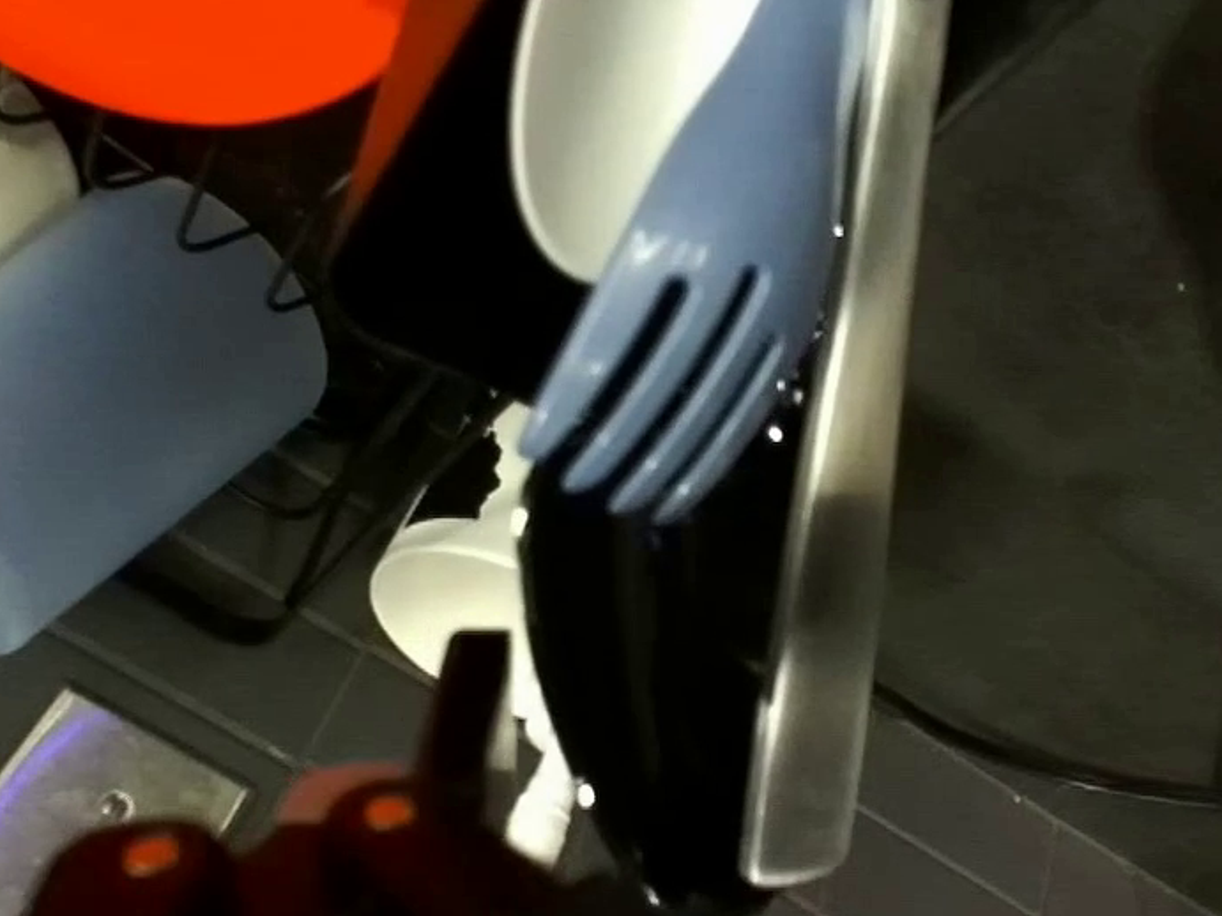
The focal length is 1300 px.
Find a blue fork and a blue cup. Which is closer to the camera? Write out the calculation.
Blue fork: at (697, 322), depth: about 14.5 cm
Blue cup: at (108, 375), depth: about 33.9 cm
Comparison: 14.5 < 33.9
Answer: blue fork
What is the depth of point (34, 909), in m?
0.10
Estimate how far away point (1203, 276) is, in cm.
33.6
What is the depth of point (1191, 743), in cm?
48.6
